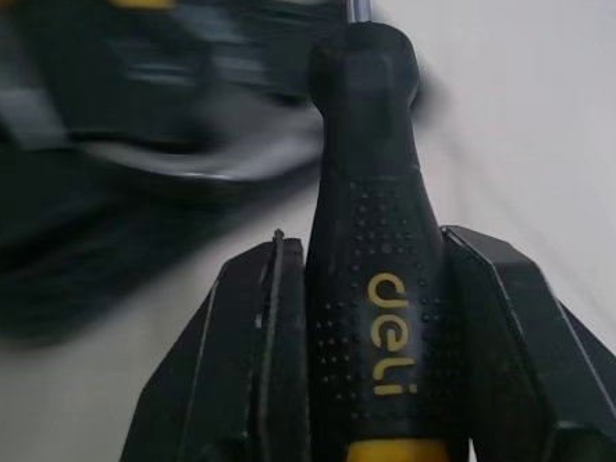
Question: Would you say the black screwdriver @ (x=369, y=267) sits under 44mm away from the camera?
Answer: No

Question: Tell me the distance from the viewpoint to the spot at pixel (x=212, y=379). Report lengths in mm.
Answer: Estimated at 62mm.

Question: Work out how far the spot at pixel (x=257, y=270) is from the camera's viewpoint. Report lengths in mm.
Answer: Close to 77mm.

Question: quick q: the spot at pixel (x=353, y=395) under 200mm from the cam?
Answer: Yes

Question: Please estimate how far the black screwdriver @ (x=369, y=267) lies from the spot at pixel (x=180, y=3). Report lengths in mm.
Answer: Around 191mm.

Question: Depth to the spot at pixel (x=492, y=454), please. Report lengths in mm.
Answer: 68mm from the camera.

